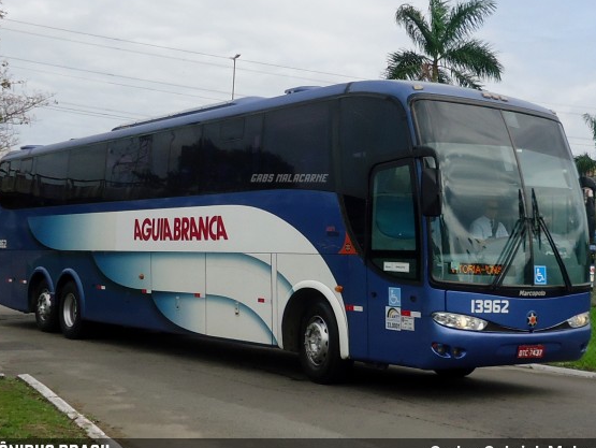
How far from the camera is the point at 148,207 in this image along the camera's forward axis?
1635 centimetres

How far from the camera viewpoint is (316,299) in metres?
12.6

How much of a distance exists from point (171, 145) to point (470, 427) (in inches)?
324

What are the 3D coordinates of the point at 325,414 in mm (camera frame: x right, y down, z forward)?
(294, 1999, 10147)

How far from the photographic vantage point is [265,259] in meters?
13.5

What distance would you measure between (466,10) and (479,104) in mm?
20527

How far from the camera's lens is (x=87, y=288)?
18.5 metres

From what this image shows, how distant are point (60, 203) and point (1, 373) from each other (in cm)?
689

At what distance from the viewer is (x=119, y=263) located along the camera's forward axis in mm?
17293

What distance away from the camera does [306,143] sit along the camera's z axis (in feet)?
42.0

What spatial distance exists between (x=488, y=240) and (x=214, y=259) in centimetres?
503

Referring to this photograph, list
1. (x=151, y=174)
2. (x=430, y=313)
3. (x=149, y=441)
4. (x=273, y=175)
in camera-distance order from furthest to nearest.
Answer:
(x=151, y=174)
(x=273, y=175)
(x=430, y=313)
(x=149, y=441)

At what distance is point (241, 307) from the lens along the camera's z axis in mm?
14025

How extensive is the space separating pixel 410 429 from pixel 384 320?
218cm

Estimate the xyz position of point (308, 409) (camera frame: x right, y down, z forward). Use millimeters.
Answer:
(116, 2007, 10420)

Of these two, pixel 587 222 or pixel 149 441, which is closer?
pixel 149 441

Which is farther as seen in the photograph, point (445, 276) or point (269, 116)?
point (269, 116)

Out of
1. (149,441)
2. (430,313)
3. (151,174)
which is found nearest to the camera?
(149,441)

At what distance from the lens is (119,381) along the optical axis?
12575 mm

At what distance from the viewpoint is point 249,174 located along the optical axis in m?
13.9

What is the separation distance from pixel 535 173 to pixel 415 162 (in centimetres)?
163

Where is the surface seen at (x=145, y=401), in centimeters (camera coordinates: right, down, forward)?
(-172, 200, 1089)
